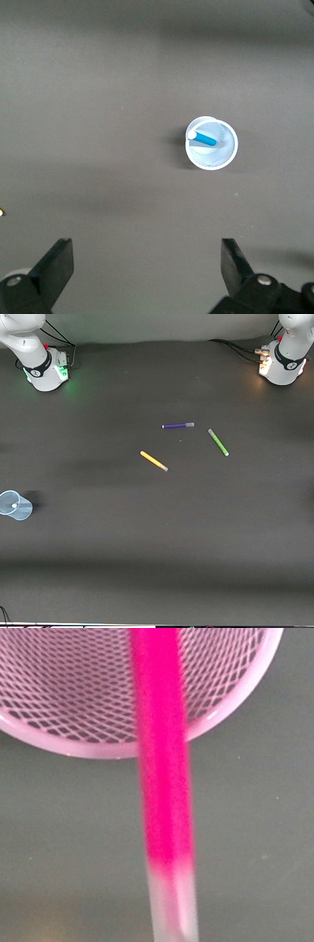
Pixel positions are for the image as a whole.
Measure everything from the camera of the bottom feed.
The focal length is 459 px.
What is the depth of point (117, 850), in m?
0.357
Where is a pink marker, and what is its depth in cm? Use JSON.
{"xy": [159, 746], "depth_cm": 11.7}
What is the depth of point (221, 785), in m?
0.323
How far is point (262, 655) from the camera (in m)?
0.131
